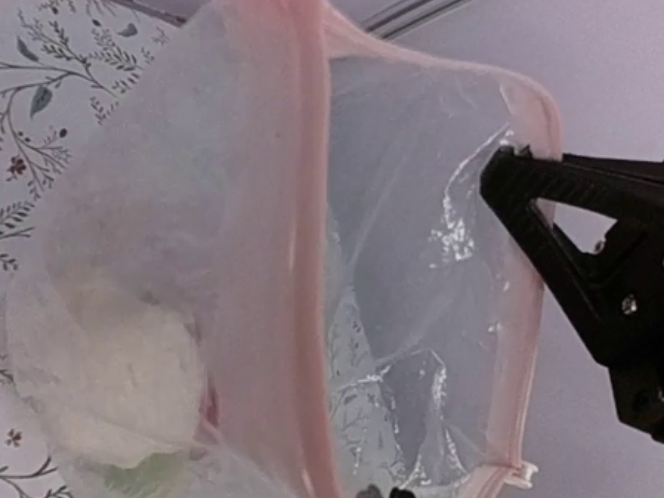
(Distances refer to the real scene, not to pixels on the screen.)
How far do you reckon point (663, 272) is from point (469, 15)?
554 mm
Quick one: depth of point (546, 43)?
535 mm
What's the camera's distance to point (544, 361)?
553 mm
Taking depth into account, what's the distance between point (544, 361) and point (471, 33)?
420 mm
